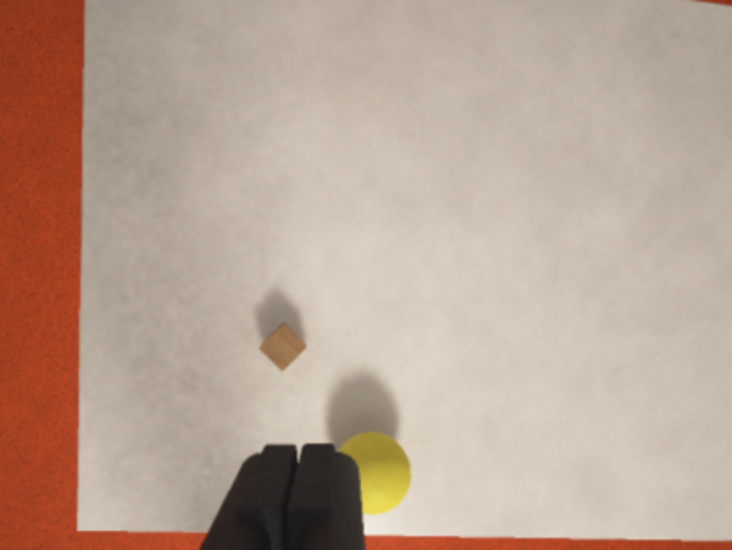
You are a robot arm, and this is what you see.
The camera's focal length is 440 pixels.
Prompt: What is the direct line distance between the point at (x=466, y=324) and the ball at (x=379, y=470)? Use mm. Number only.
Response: 154

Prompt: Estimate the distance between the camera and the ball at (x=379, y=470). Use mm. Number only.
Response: 334

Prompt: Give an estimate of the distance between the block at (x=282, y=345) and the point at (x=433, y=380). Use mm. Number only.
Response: 145

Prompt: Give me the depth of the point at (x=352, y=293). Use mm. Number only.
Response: 393

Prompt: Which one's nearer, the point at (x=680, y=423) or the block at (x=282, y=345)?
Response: block at (x=282, y=345)

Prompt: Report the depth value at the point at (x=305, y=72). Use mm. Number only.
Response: 387

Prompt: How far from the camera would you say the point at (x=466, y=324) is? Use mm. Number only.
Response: 408

